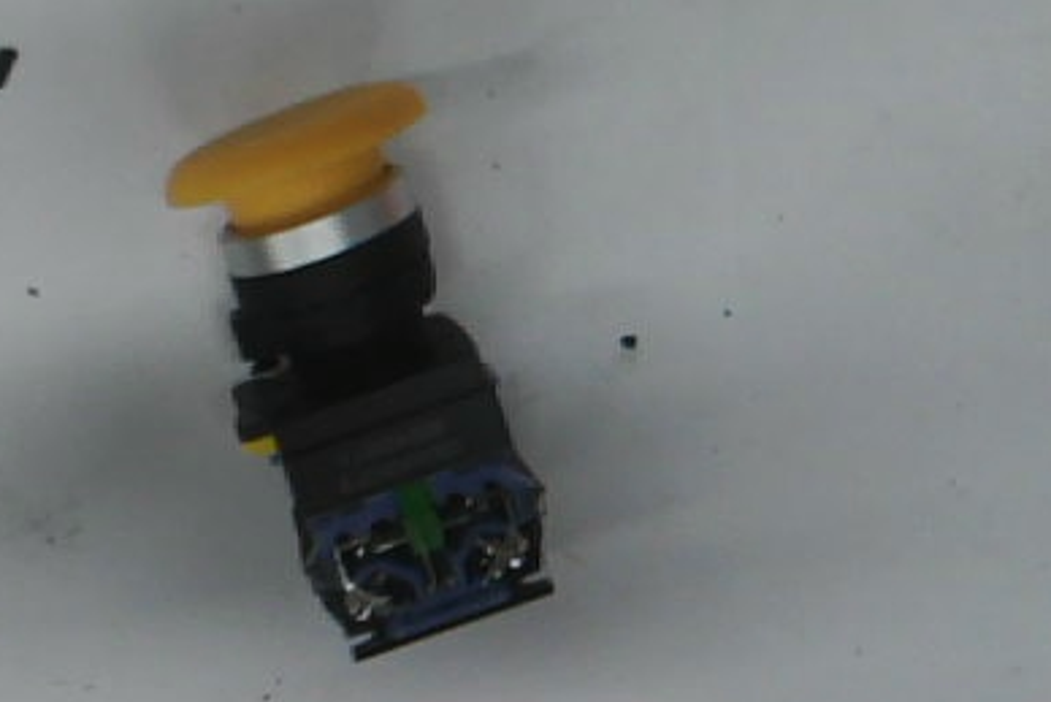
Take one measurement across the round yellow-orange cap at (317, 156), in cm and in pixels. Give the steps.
True span ≈ 3.3 cm
Edges: (191, 205), (418, 118)
Apparent span = √((418 - 191)² + (205 - 118)²) = 243 px
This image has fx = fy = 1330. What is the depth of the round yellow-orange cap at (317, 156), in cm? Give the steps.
Depth = focal length · true span / apparent span = 1330 · 3.3 / 243 = 18.1 cm
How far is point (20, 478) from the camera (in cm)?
21.3
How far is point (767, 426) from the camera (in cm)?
22.1
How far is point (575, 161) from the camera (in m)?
0.208
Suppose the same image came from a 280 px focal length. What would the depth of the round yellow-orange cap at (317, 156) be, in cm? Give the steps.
Depth = focal length · true span / apparent span = 280 · 3.3 / 243 = 3.8 cm
